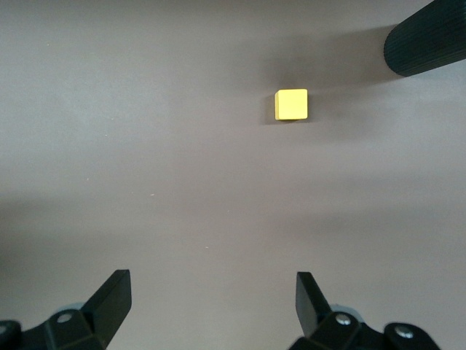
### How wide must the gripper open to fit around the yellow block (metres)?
~0.05 m

